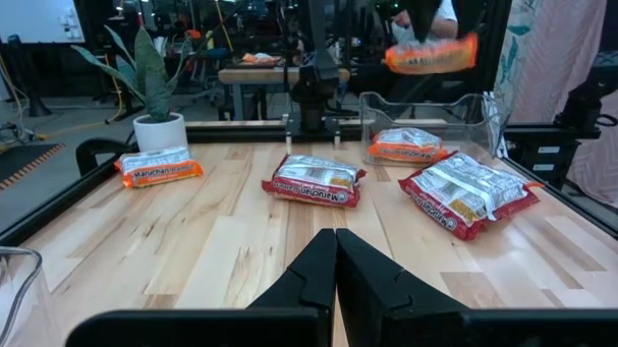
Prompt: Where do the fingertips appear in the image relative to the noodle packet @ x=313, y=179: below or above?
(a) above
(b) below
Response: b

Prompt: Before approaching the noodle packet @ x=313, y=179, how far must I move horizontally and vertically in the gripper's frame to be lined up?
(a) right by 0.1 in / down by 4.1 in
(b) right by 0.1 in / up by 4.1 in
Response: a

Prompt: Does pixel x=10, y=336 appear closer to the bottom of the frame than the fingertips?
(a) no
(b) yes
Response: b

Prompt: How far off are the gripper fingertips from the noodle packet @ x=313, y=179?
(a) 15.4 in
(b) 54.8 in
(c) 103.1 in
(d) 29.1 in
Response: a

